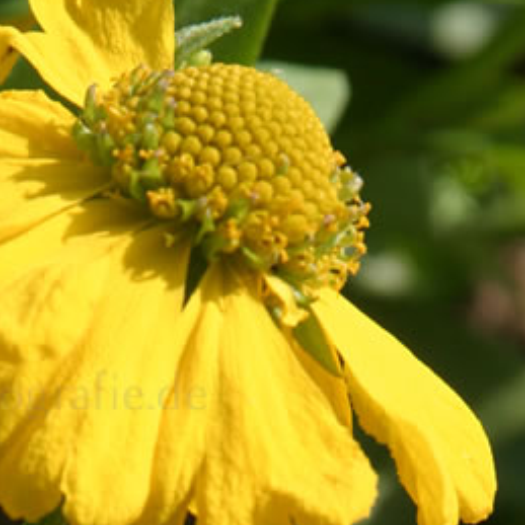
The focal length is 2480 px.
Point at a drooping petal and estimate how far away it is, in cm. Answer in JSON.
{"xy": [82, 396], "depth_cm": 15.2}
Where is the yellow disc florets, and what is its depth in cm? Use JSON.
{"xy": [232, 169], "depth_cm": 17.0}
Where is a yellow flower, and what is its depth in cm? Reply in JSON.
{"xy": [138, 290], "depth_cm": 16.0}
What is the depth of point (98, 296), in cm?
15.7
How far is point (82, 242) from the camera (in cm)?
16.1
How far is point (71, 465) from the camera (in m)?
0.151
